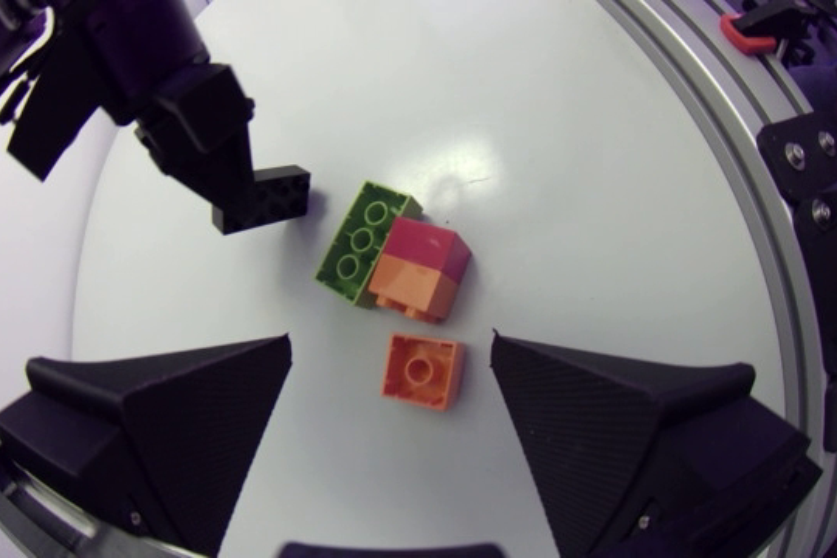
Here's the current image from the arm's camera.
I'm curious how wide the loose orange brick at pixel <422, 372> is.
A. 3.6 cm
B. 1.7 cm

A

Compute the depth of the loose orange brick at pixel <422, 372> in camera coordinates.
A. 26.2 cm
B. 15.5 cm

B

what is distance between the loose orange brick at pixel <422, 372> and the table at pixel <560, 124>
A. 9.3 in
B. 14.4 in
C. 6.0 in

C

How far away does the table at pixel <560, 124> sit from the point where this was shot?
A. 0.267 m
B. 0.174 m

B

